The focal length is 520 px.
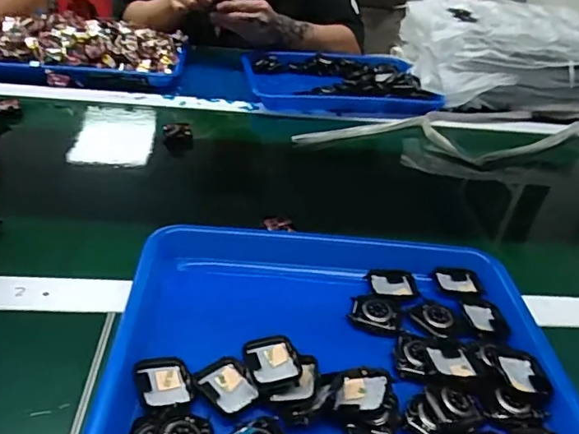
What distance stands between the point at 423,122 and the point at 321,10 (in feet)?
1.413

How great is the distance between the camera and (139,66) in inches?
32.91

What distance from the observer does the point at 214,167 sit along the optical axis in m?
1.121

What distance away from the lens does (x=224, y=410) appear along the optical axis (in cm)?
34.2

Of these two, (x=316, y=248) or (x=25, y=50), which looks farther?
(x=25, y=50)

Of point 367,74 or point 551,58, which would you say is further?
point 367,74

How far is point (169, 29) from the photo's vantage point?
3.111 ft

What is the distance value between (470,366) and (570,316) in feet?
0.597

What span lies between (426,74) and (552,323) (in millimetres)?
500

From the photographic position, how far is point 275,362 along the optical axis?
378mm

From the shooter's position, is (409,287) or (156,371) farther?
(409,287)

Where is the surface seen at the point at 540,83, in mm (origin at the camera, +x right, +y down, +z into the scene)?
(403, -214, 822)

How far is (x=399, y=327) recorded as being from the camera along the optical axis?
0.425m

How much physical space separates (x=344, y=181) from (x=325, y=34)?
499mm

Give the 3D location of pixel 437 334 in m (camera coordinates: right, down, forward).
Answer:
(0.119, 0.095, 0.415)

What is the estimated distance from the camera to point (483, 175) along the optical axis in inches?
35.67

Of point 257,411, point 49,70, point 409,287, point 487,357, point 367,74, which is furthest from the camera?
point 367,74

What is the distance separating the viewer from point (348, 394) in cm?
36.2

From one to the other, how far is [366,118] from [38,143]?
912 millimetres

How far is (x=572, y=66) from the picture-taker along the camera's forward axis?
80.2cm

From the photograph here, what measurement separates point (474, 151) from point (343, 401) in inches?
23.10

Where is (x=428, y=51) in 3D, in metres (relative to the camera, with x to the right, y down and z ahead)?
(0.239, -0.286, 0.887)

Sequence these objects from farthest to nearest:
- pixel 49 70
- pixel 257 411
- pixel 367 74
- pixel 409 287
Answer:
pixel 367 74 → pixel 49 70 → pixel 409 287 → pixel 257 411
